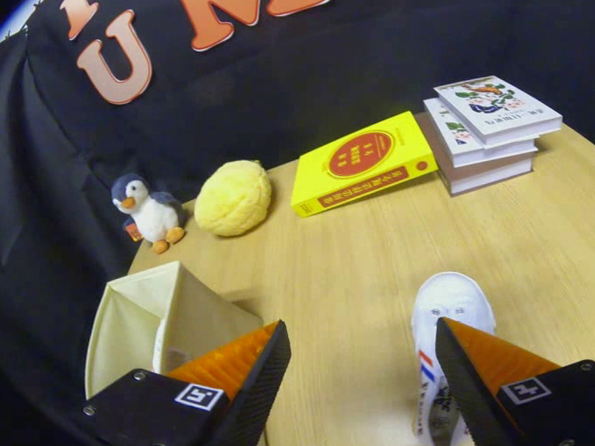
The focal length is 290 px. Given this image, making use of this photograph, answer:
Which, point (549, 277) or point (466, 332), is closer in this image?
point (466, 332)

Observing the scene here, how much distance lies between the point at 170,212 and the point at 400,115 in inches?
22.95

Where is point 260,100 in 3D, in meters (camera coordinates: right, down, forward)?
(-0.109, -0.349, 0.671)

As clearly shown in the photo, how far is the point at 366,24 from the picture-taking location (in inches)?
19.11

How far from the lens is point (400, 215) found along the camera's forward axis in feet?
1.353

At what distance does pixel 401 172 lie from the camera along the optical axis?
417 mm

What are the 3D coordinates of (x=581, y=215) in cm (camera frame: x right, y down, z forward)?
(36.6, -0.6, 24.2)

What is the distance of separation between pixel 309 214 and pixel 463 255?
27.4cm

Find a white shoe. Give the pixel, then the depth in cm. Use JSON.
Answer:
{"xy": [451, 294], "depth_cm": 24.2}

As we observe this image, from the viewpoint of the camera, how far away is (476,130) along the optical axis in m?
0.338

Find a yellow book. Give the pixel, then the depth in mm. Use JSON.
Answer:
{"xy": [362, 163], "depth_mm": 462}

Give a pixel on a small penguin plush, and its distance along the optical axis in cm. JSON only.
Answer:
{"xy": [150, 210], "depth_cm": 64.2}

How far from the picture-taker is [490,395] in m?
0.061

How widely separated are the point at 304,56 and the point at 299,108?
0.504 ft

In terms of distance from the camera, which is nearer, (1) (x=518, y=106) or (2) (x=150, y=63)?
(1) (x=518, y=106)

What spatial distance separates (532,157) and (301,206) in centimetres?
39.2

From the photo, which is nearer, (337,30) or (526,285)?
(526,285)

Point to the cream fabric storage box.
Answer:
(156,320)

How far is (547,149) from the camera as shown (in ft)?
1.124

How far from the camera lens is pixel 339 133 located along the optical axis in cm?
70.7

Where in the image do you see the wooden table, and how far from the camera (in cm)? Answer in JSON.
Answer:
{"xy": [578, 250], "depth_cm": 22.1}

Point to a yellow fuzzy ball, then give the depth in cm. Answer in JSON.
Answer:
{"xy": [233, 196], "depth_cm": 52.2}

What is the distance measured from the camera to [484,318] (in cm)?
21.2
